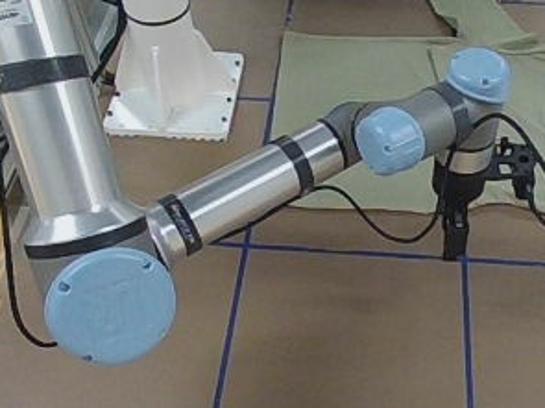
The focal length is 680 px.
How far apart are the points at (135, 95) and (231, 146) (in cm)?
25.3
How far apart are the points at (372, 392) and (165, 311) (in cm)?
50.9
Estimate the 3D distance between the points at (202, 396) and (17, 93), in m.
0.611
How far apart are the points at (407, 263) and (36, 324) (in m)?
0.648
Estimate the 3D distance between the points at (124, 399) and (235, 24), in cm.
97.0
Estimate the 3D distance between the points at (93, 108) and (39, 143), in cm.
5.7
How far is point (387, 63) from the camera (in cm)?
154.9
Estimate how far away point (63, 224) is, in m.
0.615
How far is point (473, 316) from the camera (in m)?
1.166
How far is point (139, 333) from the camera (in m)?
0.645
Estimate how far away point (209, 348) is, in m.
1.129
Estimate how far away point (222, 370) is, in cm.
110.7
